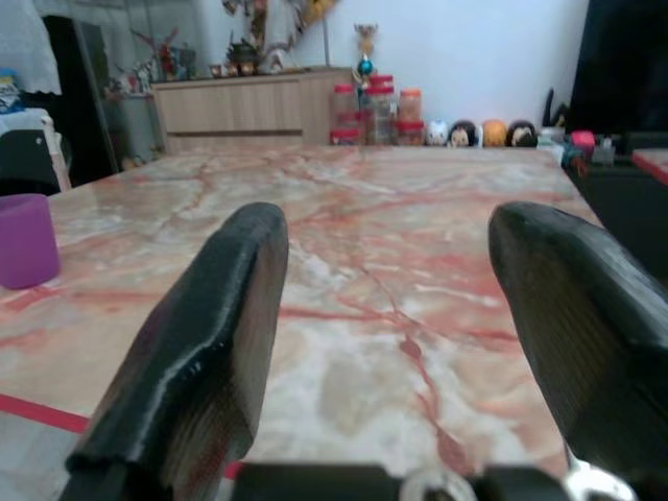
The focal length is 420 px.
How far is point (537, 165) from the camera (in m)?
0.796
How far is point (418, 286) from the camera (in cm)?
39.0
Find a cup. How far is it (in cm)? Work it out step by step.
Pixel: (28, 251)
Endpoints: (30, 194), (30, 286)
Apparent size = 286 - 194 = 92 px
Physical size ≈ 9.4 cm
Depth = focal length * physical size / apparent size = 420 * 9.4 / 92 = 42.9 cm
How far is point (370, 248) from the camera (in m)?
0.475
